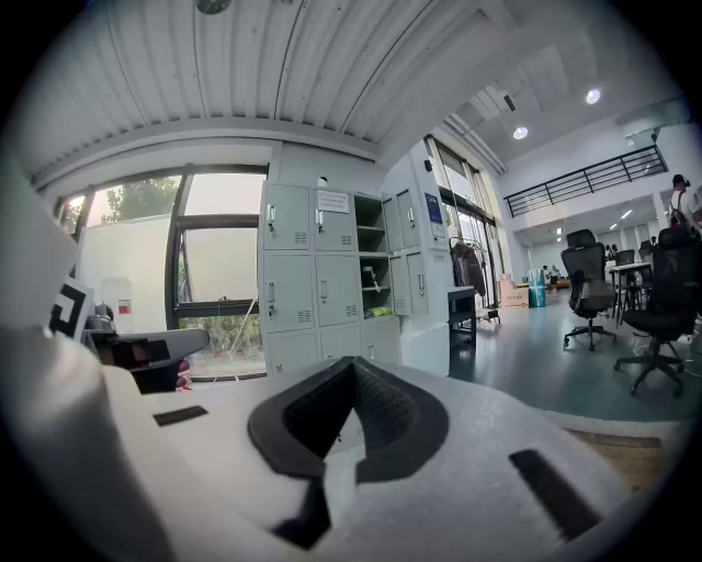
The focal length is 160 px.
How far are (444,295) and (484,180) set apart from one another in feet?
18.371

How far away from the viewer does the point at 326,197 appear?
3.350 feet

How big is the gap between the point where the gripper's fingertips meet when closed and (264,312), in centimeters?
83.7

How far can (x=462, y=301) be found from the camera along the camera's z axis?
1.866 meters

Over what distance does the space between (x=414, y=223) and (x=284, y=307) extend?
37.50 inches

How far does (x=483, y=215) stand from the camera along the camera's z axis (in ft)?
11.847

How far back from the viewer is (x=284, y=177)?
1344 millimetres

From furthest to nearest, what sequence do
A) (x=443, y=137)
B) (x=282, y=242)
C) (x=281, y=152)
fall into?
(x=443, y=137)
(x=281, y=152)
(x=282, y=242)

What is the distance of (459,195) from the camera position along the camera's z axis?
3.121 m

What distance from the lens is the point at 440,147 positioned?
324.7cm

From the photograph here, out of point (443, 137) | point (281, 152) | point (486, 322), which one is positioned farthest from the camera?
point (443, 137)

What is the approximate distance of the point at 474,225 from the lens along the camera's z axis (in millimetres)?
3352

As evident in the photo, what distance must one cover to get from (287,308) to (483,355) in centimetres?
206.7

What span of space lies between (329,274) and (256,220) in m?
1.188

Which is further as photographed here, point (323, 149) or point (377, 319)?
point (323, 149)

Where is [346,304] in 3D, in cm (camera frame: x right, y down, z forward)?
(-4.0, 16.7, 100.0)

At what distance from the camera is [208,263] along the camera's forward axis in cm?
134.7

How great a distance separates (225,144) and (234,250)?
1099mm

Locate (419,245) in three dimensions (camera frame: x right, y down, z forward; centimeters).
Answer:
(43.1, -20.6, 101.3)

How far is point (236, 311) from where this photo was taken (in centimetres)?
128.7

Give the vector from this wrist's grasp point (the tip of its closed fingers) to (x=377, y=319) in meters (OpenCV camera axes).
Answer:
(0.177, 0.235, 0.980)

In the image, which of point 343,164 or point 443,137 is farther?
point 443,137

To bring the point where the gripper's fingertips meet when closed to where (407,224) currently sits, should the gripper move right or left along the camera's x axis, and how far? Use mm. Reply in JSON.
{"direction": "right", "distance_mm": 380}

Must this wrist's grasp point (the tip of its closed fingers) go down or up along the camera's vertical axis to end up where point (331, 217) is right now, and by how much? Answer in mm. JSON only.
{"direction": "up", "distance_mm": 435}

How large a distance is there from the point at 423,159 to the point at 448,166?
1.590 m

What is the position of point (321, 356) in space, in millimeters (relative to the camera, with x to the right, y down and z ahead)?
(-178, 459, 899)
